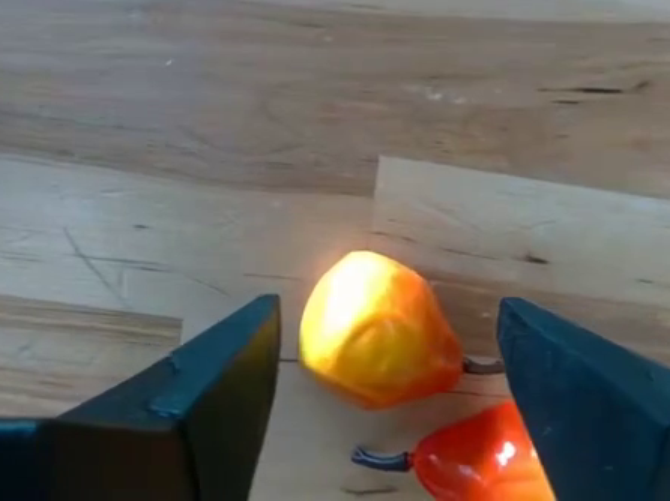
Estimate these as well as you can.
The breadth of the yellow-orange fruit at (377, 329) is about 34mm.
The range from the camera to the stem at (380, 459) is 115mm.
